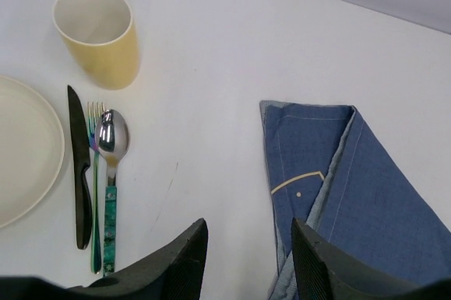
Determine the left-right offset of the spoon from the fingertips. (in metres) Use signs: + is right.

-0.164

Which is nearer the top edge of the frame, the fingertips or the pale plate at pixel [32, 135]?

the pale plate at pixel [32, 135]

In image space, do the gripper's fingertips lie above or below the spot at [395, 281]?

above

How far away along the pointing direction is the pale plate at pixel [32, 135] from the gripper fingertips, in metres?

0.204

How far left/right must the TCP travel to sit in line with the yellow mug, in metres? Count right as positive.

-0.186

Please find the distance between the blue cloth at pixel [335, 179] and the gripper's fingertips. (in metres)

0.313

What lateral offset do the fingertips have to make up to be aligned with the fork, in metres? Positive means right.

-0.203

